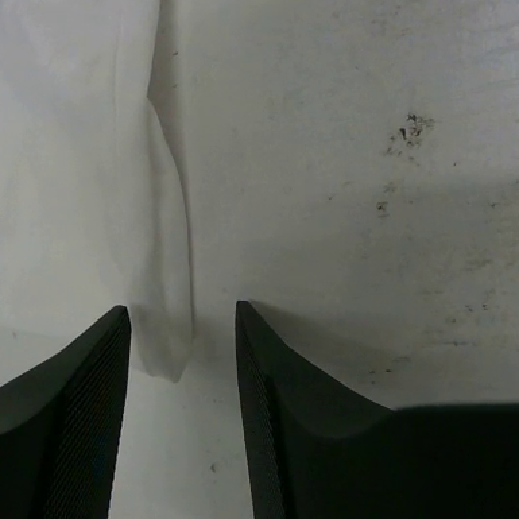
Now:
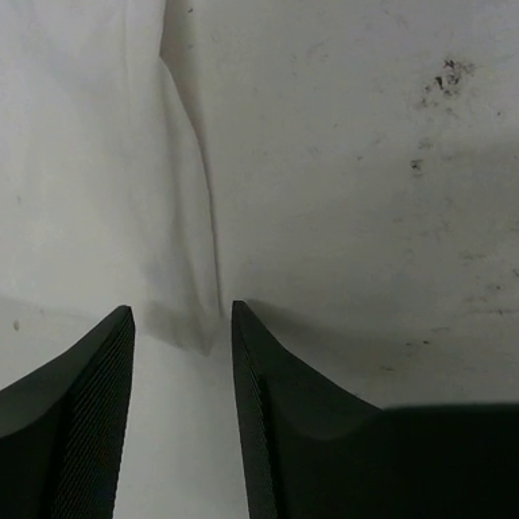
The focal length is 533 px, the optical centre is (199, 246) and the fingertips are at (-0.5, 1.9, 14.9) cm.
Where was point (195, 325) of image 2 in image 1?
[167, 353]
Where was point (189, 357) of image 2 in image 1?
[159, 385]
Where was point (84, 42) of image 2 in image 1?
[73, 79]
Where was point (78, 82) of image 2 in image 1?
[66, 114]
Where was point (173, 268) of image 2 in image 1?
[148, 296]
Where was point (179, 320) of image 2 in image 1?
[152, 348]
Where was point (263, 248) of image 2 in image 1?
[237, 279]
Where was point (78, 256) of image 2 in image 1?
[55, 280]
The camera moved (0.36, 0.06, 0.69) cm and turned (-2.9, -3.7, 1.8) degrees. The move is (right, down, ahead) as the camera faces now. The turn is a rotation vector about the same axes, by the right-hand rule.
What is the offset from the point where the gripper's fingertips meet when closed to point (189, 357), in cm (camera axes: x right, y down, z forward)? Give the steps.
Match in image 1: (159, 385)
Lens distortion: small
With the camera's turn undone = (159, 385) rotated by (2.9, 3.7, -1.8) degrees = (198, 357)
Shift in x = 198 − 189 = 9 px, too small to triangulate
Depth by eye ≈ 17.1 cm
Right of the camera = (x − centre x) × depth ÷ focal length = (189 − 199) × 17.1 ÷ 533 = -0.3 cm
Down from the camera = (y − centre y) × depth ÷ focal length = (357 − 246) × 17.1 ÷ 533 = 3.6 cm
From the fingertips = (right, down, depth) − fingertips = (-0.3, 3.6, 17.1) − (-0.5, 1.9, 14.9) = (0.2, 1.7, 2.2) cm
Would the fingertips close on that exact spot? no
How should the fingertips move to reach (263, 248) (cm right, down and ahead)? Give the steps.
Match in image 1: (237, 279)
Lens distortion: small
With the camera's turn undone = (237, 279) rotated by (2.9, 3.7, -1.8) degrees = (272, 250)
Shift in x = 272 − 263 = 9 px, too small to triangulate
Depth by eye ≈ 14.4 cm
Right of the camera = (x − centre x) × depth ÷ focal length = (263 − 199) × 14.4 ÷ 533 = 1.7 cm
Down from the camera = (y − centre y) × depth ÷ focal length = (248 − 246) × 14.4 ÷ 533 = 0.1 cm
From the fingertips = (right, down, depth) − fingertips = (1.7, 0.1, 14.4) − (-0.5, 1.9, 14.9) = (2.2, -1.8, -0.5) cm
Would the fingertips close on that exact spot? maybe
